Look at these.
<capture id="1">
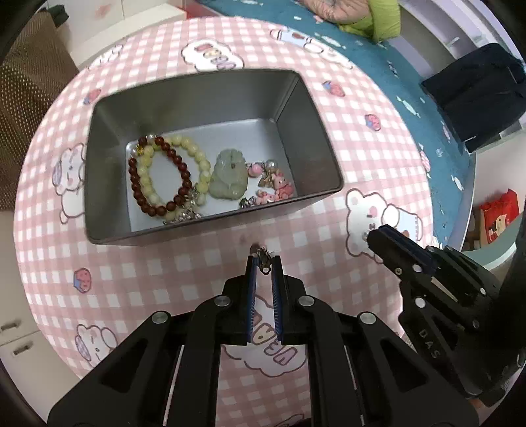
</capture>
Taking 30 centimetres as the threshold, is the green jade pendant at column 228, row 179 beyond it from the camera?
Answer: nope
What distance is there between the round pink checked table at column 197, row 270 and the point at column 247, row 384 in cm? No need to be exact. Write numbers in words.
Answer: twelve centimetres
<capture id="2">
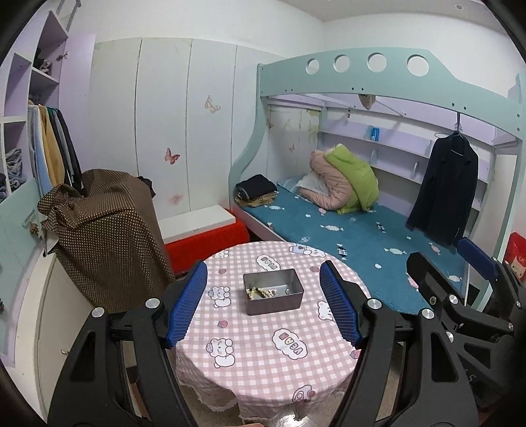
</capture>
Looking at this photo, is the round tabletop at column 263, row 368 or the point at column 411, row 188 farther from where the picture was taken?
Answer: the point at column 411, row 188
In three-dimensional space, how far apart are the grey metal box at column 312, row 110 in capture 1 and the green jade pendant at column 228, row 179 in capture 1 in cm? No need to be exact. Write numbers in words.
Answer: eight centimetres
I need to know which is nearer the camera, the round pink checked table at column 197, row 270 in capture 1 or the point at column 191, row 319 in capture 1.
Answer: the point at column 191, row 319 in capture 1
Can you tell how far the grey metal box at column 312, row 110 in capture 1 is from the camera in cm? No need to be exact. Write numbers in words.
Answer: twelve centimetres
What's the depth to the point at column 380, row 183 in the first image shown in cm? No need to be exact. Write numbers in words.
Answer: twenty centimetres
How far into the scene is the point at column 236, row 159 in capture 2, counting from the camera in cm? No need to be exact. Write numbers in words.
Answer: one hundred seventy-three centimetres
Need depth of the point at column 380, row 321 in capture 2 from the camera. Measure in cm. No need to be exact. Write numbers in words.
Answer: six centimetres
